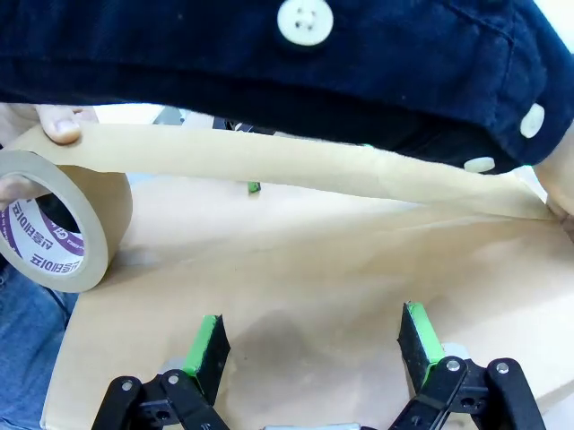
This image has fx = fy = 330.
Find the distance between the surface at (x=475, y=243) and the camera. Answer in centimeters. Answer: 29.7 centimeters
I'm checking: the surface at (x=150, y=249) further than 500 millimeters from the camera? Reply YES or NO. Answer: NO
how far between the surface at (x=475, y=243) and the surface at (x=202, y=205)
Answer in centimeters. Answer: 33.4 centimeters
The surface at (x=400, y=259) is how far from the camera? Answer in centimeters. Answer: 30.3 centimeters
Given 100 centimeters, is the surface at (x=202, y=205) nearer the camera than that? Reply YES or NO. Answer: YES
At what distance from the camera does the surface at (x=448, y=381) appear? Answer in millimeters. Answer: 94 millimeters
